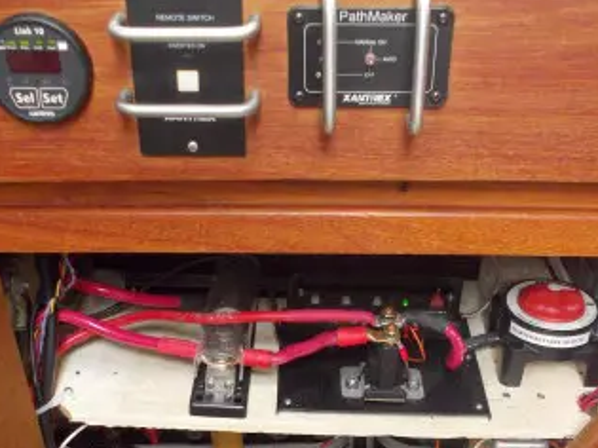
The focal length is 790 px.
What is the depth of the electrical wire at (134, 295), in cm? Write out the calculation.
Edge pixels: (74, 284), (181, 305)
Physical span ≈ 12.0 cm
Span in pixels = √((181 − 74)² + (305 − 284)²) = 109 px
Distance from the camera = focal length × physical span ÷ span in pixels = 790 × 12.0 ÷ 109 = 87.0 cm
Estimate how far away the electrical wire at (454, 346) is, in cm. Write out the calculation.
Edge pixels: (449, 322), (455, 369)
Physical span ≈ 5.0 cm
Span in pixels = √((455 − 449)² + (369 − 322)²) = 47 px
Distance from the camera = focal length × physical span ÷ span in pixels = 790 × 5.0 ÷ 47 = 84.0 cm
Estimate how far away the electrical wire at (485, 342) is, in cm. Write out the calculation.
Edge pixels: (466, 349), (500, 336)
Physical span ≈ 3.8 cm
Span in pixels = √((500 − 466)² + (349 − 336)²) = 36 px
Distance from the camera = focal length × physical span ÷ span in pixels = 790 × 3.8 ÷ 36 = 83.4 cm
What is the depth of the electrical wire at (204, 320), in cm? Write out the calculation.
Edge pixels: (60, 322), (374, 322)
Physical span ≈ 32.6 cm
Span in pixels = 374 − 60 = 314 px
Distance from the camera = focal length × physical span ÷ span in pixels = 790 × 32.6 ÷ 314 = 82.0 cm
